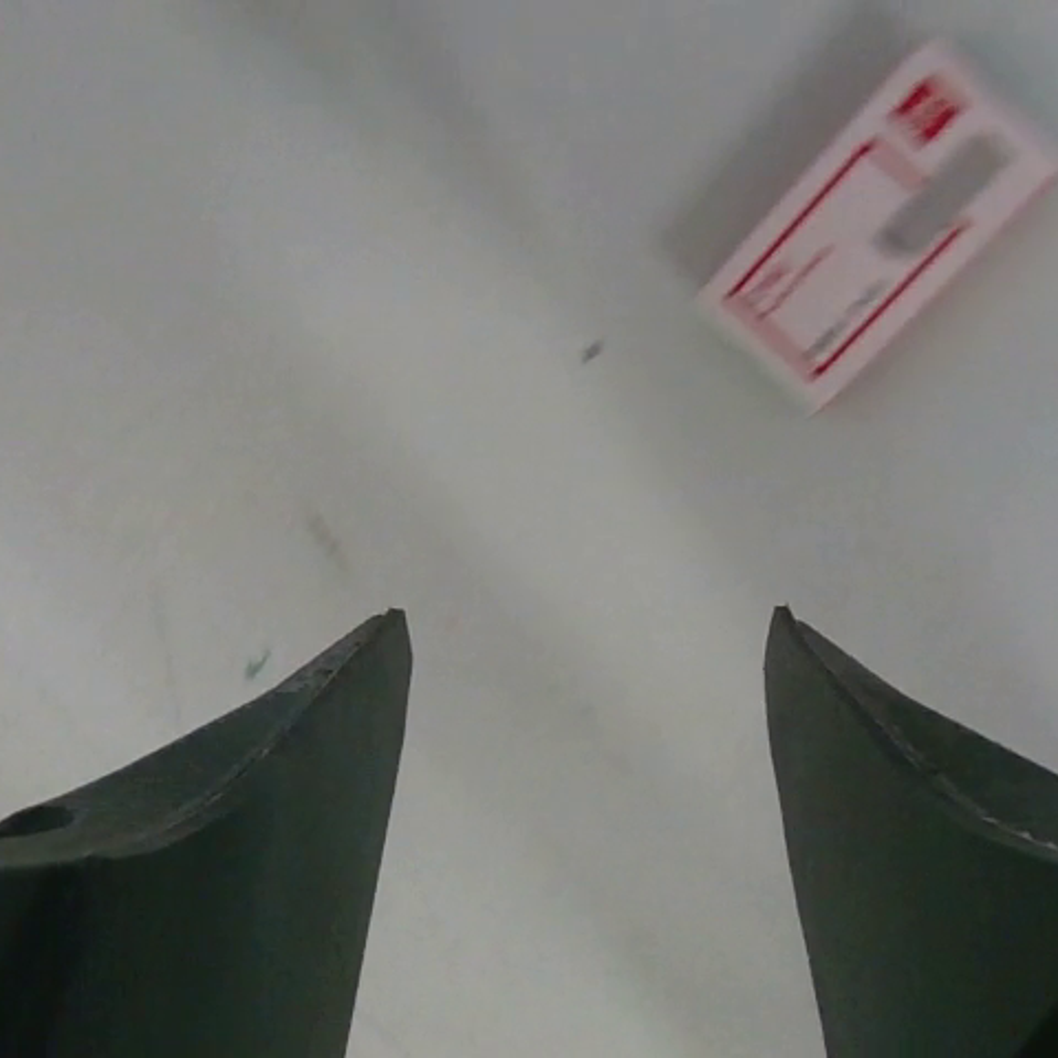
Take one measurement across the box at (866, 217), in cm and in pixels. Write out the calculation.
True size ≈ 3.7 cm
Opposite edges: (813, 164), (939, 290)
Size in pixels = √((939 − 813)² + (290 − 164)²) = 178 px
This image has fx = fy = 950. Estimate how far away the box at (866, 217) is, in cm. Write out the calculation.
Distance = focal length × true size / size in pixels = 950 × 3.7 / 178 = 19.7 cm
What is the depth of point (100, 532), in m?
0.274
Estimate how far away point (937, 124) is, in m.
0.187
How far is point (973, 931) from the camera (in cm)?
7.0
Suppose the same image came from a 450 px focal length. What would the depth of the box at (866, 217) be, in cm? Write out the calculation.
Distance = focal length × true size / size in pixels = 450 × 3.7 / 178 = 9.4 cm
